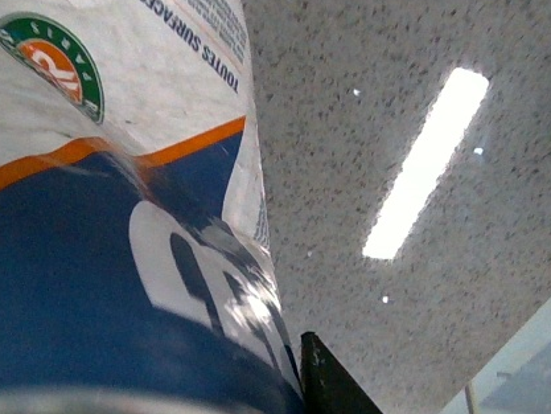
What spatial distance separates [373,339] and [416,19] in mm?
223

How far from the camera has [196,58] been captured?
14.7 cm

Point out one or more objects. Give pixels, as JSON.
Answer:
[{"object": "tennis can", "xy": [56, 278]}]

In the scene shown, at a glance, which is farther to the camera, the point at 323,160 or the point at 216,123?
the point at 323,160

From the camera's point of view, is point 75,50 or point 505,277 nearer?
point 75,50

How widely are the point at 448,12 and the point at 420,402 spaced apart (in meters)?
0.315

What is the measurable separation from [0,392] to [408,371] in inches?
15.03

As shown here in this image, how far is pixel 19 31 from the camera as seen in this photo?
11.3 cm

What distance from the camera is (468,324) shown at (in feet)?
1.196

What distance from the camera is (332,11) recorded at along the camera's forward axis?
229 millimetres

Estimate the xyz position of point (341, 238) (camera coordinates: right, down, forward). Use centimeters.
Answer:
(3.8, 1.9, 31.2)

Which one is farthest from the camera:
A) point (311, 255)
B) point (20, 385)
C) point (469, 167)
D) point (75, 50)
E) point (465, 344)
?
point (465, 344)

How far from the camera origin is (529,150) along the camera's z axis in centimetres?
27.7

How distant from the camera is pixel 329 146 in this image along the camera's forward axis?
0.271m

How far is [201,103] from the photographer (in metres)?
0.141

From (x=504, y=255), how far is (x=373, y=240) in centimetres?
8.1

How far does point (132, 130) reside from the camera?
0.121 meters

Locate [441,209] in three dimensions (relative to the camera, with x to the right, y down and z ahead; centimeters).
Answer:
(9.2, 0.2, 30.1)
